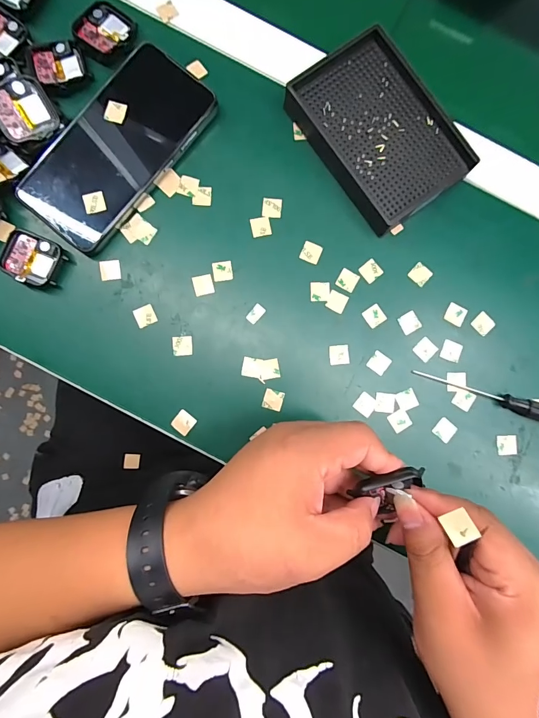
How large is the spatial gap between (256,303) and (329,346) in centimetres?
6.8

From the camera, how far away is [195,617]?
206mm

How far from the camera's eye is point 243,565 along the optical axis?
18.1 cm

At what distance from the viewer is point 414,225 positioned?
30.6 centimetres

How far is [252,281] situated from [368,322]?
10.0 cm

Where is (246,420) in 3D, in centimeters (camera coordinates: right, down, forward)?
(-1.8, 4.9, 29.3)

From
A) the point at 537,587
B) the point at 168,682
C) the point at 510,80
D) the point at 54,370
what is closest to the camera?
the point at 168,682

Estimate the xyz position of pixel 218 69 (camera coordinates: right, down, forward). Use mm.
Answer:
(-42, -242, 308)

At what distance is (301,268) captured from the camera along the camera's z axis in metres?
0.301

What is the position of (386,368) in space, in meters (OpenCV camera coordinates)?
(0.095, 0.008, 0.299)

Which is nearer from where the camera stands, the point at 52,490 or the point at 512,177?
the point at 512,177

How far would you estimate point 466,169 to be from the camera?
294mm

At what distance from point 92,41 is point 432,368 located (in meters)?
0.378

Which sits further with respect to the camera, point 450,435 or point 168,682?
point 450,435

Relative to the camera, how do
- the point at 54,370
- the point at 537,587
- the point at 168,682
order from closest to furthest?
the point at 168,682 < the point at 537,587 < the point at 54,370

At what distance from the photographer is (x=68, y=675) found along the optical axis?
0.506ft

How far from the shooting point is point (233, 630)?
0.680ft

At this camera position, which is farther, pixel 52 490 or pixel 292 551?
pixel 52 490

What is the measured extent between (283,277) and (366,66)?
18.1 centimetres

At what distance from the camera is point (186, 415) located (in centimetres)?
29.4

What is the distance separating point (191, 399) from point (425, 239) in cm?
23.3

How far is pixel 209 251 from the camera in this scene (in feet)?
0.985

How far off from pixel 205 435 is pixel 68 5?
36.5 centimetres
